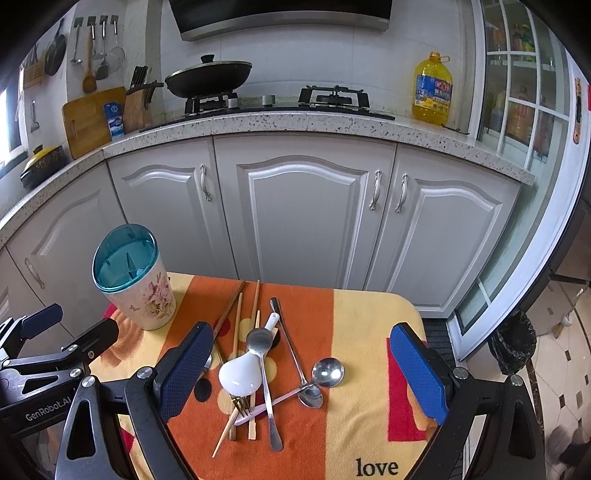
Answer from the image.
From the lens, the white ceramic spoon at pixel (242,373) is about 0.25 metres away.
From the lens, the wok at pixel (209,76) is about 0.50 metres away.
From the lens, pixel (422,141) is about 0.40 metres away.
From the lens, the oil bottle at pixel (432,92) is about 0.59 metres away.
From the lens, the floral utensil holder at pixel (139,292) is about 0.26 metres away.
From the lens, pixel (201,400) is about 0.24 metres away.
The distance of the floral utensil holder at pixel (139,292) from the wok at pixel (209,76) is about 0.68 metres.
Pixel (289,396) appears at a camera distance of 0.25 metres.
